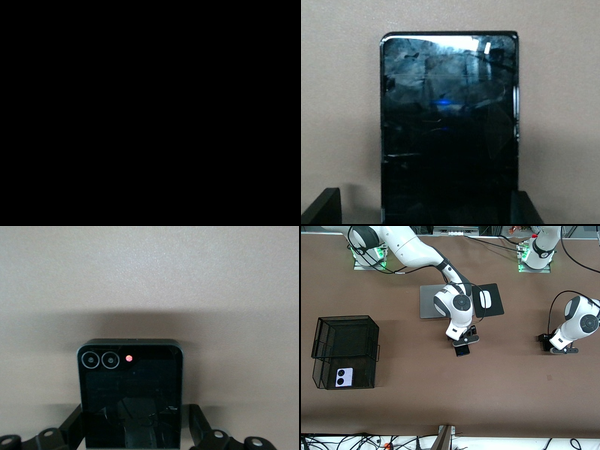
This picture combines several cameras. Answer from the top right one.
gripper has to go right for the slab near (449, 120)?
yep
